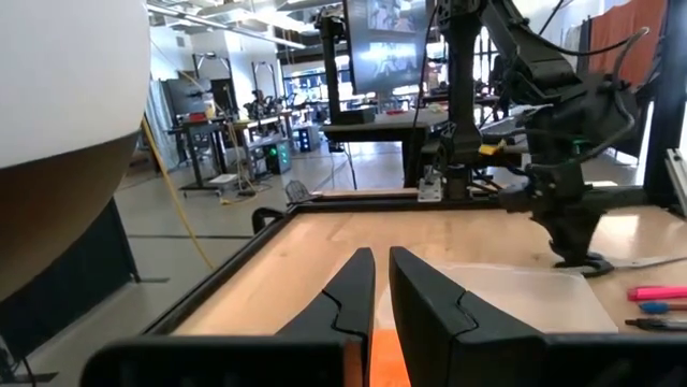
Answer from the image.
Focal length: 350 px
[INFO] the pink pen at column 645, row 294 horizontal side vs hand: right
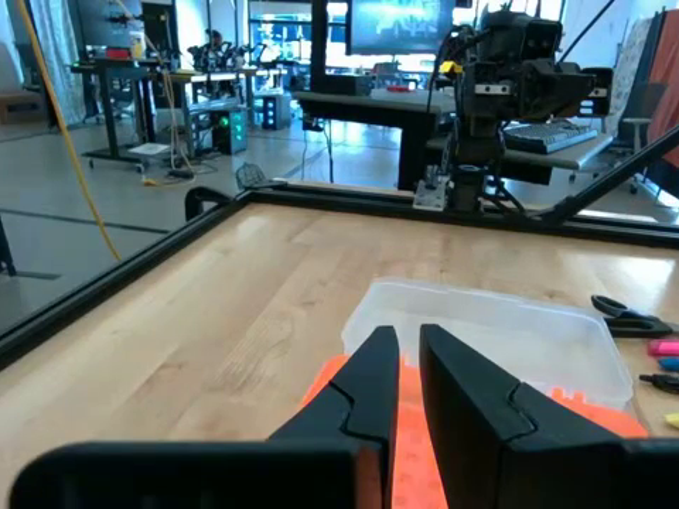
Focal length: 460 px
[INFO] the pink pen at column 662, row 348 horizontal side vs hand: right
